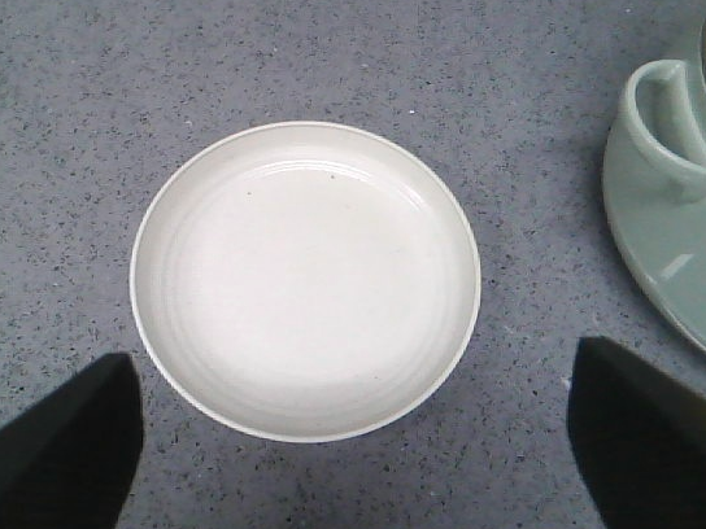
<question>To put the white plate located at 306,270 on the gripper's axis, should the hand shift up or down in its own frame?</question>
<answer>Down.</answer>
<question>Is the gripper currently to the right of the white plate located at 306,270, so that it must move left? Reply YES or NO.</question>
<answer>YES.</answer>
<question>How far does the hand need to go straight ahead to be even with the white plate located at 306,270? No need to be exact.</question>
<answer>9 inches.</answer>
